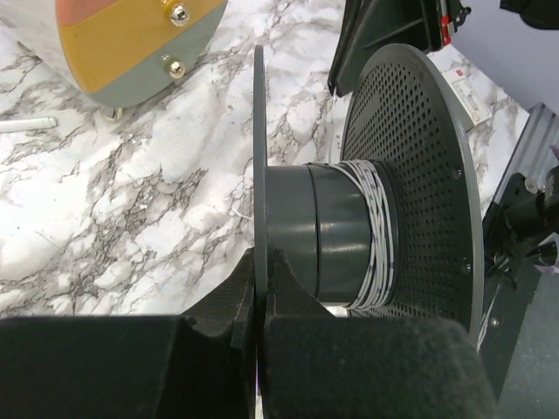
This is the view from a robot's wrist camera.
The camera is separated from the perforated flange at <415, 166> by 5.5 in.
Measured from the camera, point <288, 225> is 6.2 in away.
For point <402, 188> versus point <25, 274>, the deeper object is point <25, 274>.
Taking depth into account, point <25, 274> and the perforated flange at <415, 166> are 15.3 in apart.
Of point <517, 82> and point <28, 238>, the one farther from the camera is point <517, 82>.
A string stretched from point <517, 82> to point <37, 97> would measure 33.2 in.
